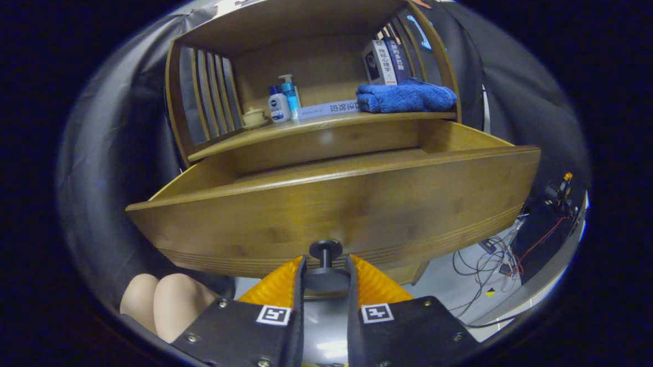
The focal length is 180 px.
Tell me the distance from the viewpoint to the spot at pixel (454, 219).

0.137 m from the camera.

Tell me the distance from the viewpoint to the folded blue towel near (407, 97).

0.247 m from the camera.

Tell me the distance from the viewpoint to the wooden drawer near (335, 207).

0.131 m from the camera.

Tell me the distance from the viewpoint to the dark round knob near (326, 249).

0.139 m from the camera.

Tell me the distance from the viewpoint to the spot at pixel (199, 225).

0.138 m from the camera.

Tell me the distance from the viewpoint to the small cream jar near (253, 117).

0.497 m from the camera.

